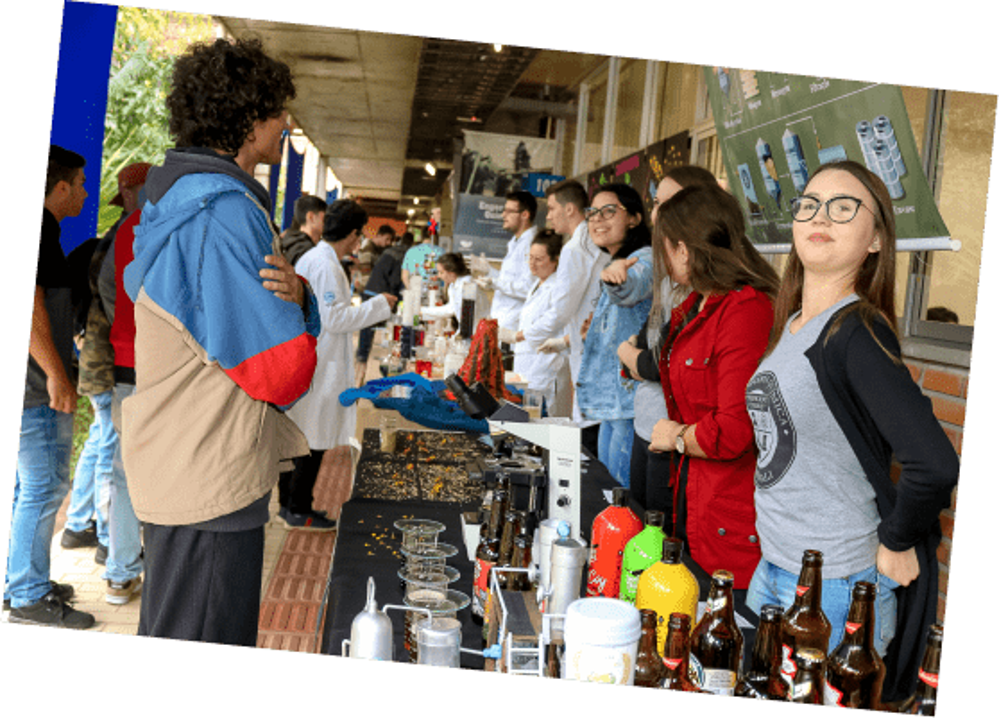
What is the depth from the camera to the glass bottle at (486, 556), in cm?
138.5
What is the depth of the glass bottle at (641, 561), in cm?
123.2
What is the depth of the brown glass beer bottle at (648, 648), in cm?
109.0
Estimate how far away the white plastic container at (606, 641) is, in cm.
100.3
